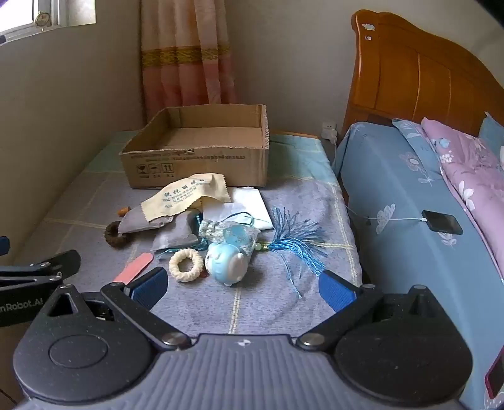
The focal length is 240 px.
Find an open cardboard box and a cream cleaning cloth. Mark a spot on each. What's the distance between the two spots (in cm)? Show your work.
Open cardboard box: pixel (198, 148), depth ≈ 35.0 cm
Cream cleaning cloth: pixel (186, 196), depth ≈ 33.6 cm
Gap across the image ≈ 7.7 cm
Depth gap = 35.0 - 33.6 = 1.4 cm
Straight-line distance = √(gap across the image² + depth gap²) = √(7.7² + 1.4²) = 7.8 cm
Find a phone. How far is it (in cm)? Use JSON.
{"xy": [443, 222], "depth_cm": 50.9}
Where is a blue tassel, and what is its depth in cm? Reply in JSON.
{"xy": [293, 239], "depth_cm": 32.0}
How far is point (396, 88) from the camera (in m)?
0.86
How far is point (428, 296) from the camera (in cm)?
6.9
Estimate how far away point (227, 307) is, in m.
0.25
